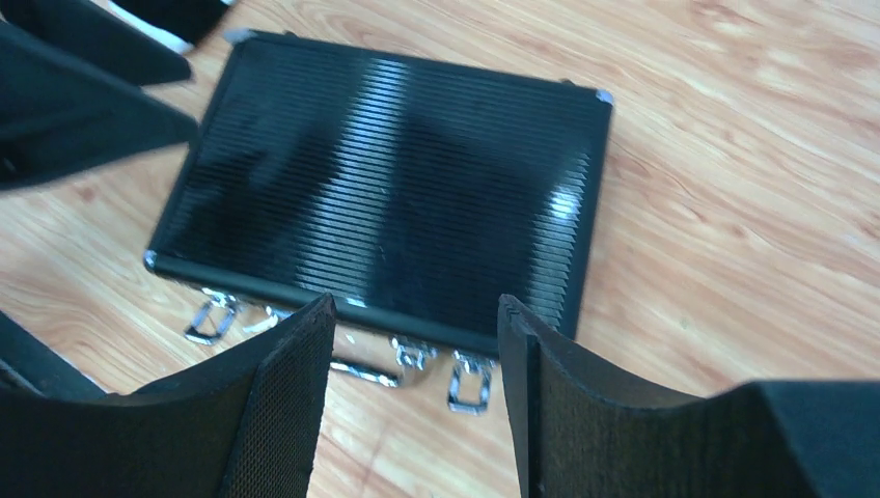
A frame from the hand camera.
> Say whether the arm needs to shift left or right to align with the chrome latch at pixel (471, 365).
right
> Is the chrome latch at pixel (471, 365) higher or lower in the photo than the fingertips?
lower
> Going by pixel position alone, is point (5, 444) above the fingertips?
no
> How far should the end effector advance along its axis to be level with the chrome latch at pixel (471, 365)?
approximately 4.9 centimeters
